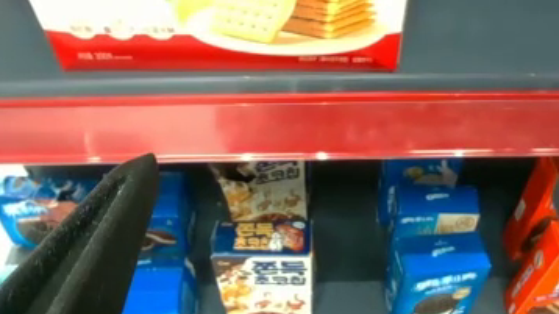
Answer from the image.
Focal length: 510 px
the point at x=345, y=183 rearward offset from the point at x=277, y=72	43.9 centimeters
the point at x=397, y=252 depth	56.5 centimeters
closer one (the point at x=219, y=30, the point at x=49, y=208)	The point at x=219, y=30
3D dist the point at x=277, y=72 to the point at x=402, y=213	32.1 centimeters
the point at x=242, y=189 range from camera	65.5 centimeters
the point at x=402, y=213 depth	58.4 centimeters
